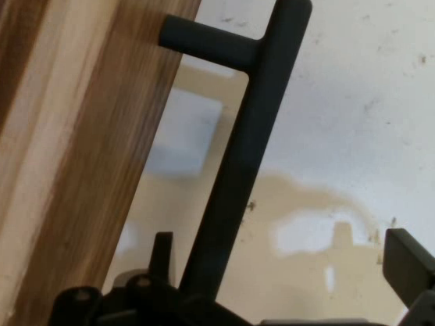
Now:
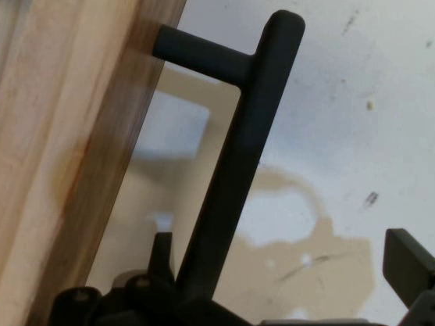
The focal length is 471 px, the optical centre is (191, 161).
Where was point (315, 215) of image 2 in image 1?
out of view
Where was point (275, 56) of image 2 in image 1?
moved
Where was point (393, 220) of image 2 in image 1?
out of view
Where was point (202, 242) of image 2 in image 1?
moved
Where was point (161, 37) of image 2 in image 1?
moved
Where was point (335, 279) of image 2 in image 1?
out of view
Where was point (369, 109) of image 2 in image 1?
out of view
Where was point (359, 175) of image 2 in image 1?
out of view
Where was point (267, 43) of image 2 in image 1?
moved
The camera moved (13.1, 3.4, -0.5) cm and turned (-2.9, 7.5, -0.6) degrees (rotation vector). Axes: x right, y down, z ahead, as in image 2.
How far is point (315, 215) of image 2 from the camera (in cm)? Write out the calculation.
In image 1: out of view, so can't triangulate
Estimated depth ≈ 25.7 cm
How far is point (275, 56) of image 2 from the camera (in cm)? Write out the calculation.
In image 1: it moved, so can't triangulate
Estimated depth ≈ 17.1 cm
